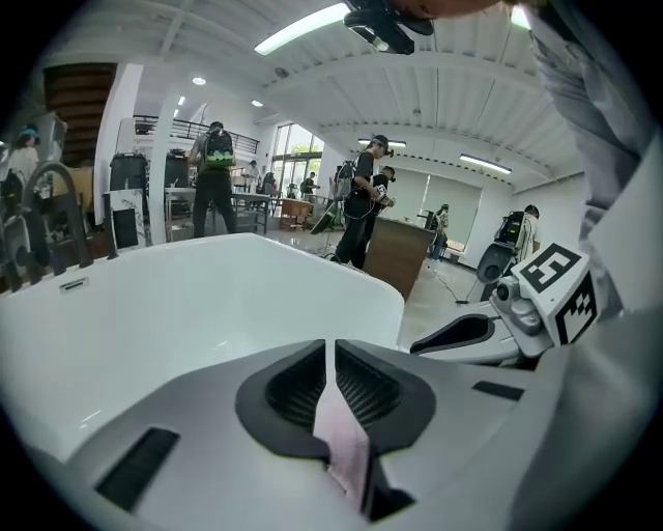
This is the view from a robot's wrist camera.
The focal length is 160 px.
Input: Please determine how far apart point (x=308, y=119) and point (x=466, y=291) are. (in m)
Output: About 4.93 meters apart.
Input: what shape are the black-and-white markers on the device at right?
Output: square
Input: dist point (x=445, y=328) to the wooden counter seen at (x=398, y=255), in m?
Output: It comes to 1.15 meters.
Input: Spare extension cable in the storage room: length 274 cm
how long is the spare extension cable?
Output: 274 cm
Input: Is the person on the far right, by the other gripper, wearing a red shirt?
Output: No, that person's shirt is white.
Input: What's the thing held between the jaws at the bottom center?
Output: a piece of pale pink fabric
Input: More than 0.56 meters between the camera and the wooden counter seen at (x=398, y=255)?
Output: Yes.
